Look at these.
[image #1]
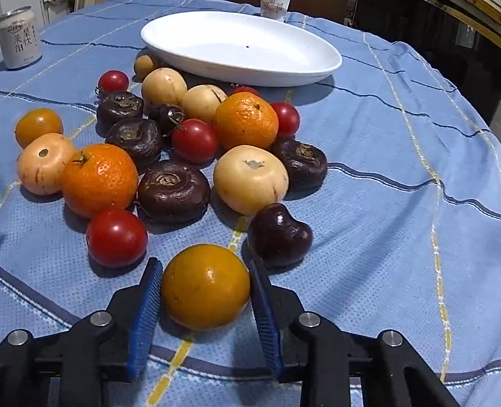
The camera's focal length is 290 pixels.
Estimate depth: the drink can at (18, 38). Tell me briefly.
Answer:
24.2 cm or so.
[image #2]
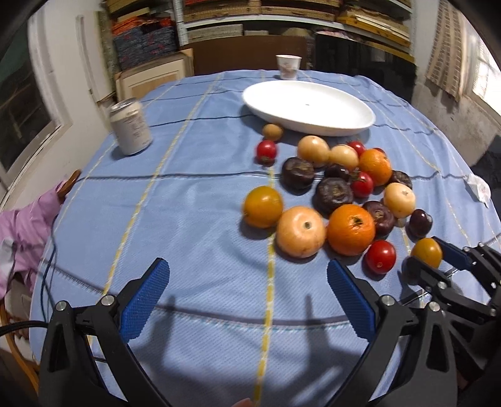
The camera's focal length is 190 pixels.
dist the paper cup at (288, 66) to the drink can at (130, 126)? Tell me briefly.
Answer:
It comes to 48.4 cm.
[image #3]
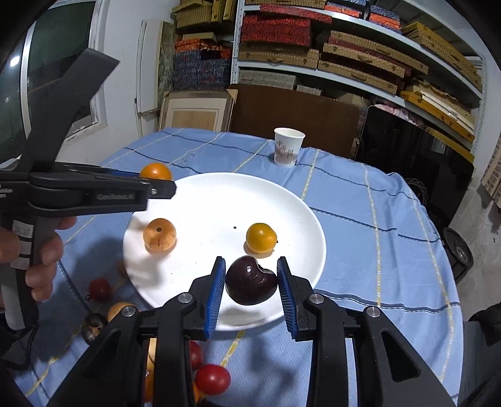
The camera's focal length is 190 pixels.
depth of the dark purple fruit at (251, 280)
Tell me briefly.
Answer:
Its depth is about 11.1 cm.
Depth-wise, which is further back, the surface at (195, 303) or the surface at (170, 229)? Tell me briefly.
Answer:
Looks like the surface at (170, 229).
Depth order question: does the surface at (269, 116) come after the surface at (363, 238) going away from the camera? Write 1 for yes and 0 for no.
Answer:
1
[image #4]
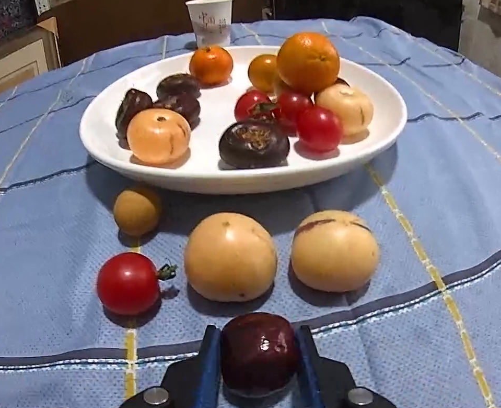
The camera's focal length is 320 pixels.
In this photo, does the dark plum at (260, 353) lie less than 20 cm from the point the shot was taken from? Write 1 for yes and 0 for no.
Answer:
1
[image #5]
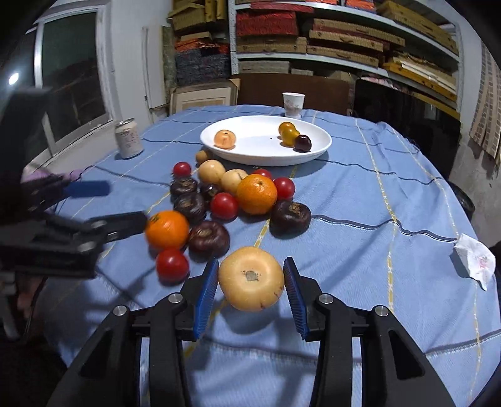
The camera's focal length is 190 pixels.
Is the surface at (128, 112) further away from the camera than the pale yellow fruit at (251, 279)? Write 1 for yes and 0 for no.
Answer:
1
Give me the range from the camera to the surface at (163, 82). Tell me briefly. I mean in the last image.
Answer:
I'd say 129.4 cm.
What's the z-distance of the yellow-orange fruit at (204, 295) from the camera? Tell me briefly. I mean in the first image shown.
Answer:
Approximately 10.0 cm.
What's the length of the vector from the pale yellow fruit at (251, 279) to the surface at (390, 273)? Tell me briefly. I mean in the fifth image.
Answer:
Somewhere around 14.9 cm.
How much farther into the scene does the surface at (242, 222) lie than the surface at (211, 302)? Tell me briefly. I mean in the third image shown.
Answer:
Something like 20.9 cm.
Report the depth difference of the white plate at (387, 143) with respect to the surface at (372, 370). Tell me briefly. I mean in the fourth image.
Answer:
The white plate at (387, 143) is farther by 5.8 cm.
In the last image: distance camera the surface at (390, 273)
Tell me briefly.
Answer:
That's 15.2 cm.
